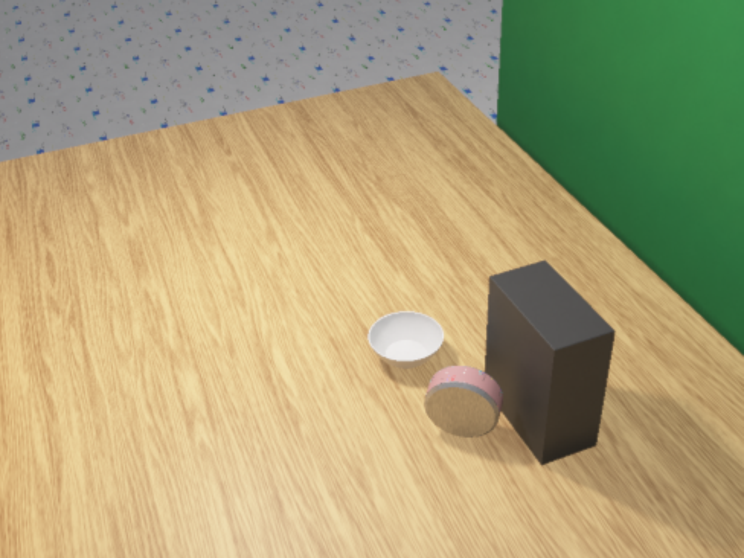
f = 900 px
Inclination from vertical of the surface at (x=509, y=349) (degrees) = 0°
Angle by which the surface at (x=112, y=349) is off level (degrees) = 0°
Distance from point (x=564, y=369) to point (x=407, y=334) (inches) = 11.4 inches
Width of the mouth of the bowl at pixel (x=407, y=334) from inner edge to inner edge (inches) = 3.6 inches
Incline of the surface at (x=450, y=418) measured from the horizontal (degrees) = 90°
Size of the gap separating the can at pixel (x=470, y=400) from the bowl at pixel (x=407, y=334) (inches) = 2.2 inches
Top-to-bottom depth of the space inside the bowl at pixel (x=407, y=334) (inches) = 1.2 inches
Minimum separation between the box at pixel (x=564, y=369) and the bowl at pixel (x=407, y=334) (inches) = 2.5 inches
